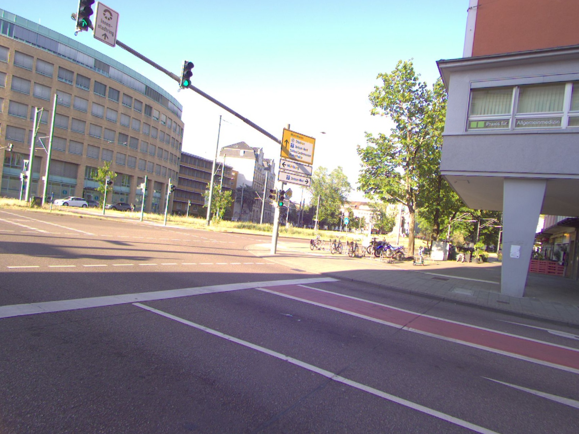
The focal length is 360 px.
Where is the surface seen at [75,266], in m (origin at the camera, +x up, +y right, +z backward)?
(-1.04, -4.65, -7.82)

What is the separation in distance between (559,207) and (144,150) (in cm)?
7114

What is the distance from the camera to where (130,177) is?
7103 centimetres

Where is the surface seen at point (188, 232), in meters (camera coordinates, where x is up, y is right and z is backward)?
(-1.05, -6.84, -24.36)

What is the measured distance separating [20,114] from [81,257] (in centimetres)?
5897

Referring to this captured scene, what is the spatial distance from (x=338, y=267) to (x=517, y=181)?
730 cm

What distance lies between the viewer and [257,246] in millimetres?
21498

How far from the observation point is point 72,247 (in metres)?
10.5

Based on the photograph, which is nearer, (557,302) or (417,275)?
(557,302)

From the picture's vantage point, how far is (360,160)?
91.9 ft

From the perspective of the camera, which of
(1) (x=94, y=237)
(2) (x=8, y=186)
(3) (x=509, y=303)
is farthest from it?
(2) (x=8, y=186)

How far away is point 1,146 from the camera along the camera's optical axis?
52620 millimetres

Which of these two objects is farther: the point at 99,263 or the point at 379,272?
the point at 379,272

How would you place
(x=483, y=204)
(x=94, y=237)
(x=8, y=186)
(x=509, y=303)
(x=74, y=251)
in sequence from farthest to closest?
1. (x=8, y=186)
2. (x=483, y=204)
3. (x=94, y=237)
4. (x=509, y=303)
5. (x=74, y=251)

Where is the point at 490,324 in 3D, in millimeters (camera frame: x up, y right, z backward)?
(-2362, 4595, -8022)

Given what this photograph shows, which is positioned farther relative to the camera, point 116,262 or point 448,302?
point 448,302

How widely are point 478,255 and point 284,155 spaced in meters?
25.7

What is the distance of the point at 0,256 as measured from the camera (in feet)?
25.5

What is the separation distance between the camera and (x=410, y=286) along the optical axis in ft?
39.5

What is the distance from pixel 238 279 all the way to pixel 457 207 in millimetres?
31759

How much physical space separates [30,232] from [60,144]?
5472 centimetres

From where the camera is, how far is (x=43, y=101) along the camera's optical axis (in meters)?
56.0

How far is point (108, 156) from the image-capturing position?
65367 mm
